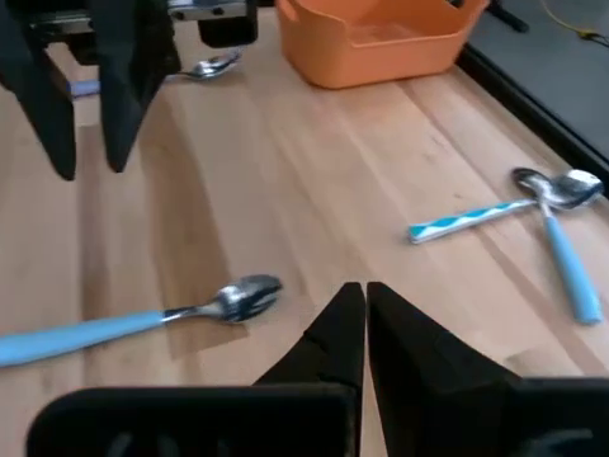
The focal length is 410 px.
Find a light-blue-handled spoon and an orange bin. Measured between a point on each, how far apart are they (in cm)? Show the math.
Light-blue-handled spoon: at (245, 298), depth ≈ 23.9 cm
Orange bin: at (388, 31), depth ≈ 51.4 cm
Difference across the image ≈ 31.5 cm
Depth difference = 51.4 − 23.9 = 27.5 cm
Distance = √(difference across the image² + depth difference²) = √(31.5² + 27.5²) = 41.8 cm
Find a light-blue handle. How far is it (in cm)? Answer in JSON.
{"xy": [10, 349], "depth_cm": 20.7}
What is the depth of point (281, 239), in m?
0.285
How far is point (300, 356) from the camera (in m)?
0.066
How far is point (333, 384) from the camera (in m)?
0.057
